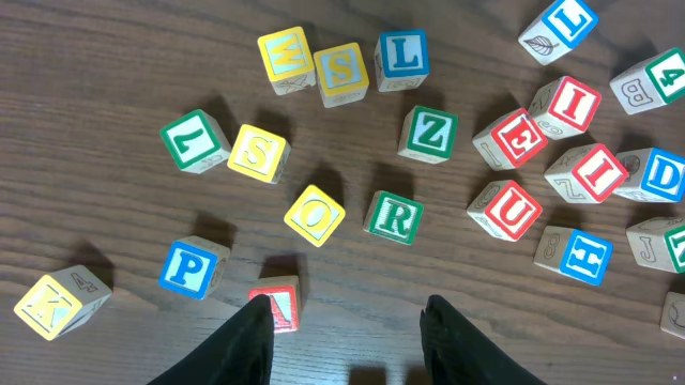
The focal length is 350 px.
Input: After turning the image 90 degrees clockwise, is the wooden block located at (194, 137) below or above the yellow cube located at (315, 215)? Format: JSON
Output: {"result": "above"}
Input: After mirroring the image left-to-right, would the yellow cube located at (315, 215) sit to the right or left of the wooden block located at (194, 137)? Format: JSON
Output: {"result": "left"}
